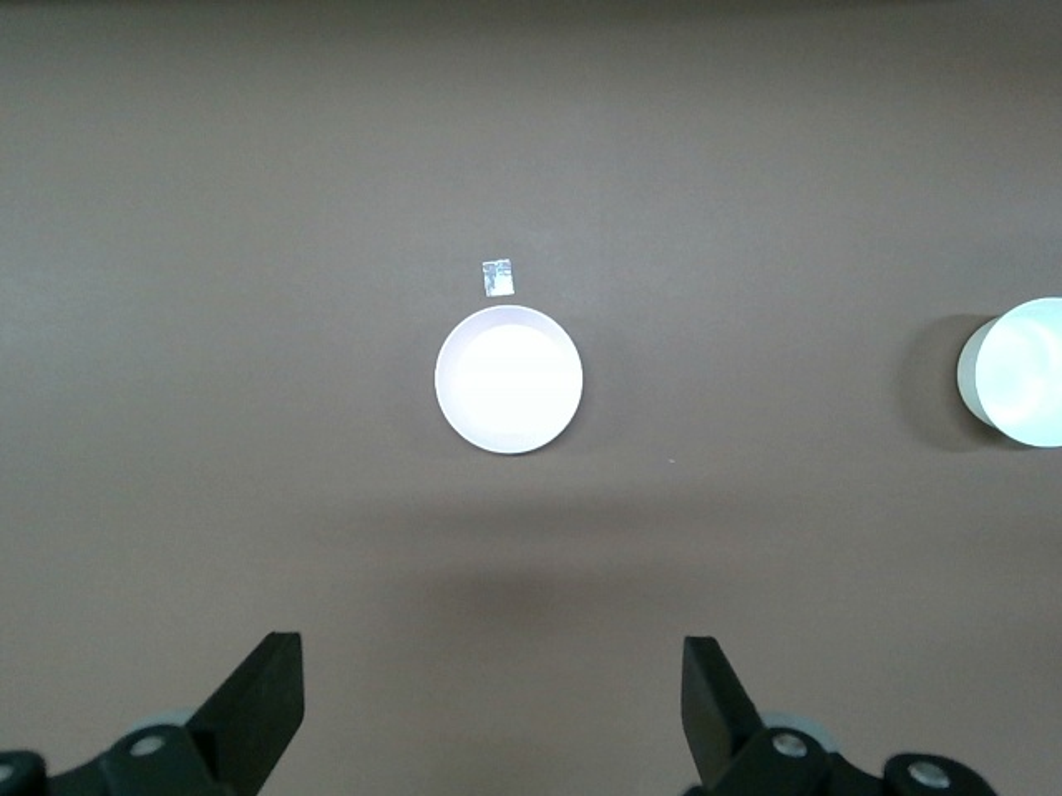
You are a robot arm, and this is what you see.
Prompt: What would you say the width of the white bowl seen at (506, 368) is?
Response: 0.124 meters.

Prompt: Estimate how far from the lens the white bowl seen at (506, 368) is.
Response: 0.564 meters.

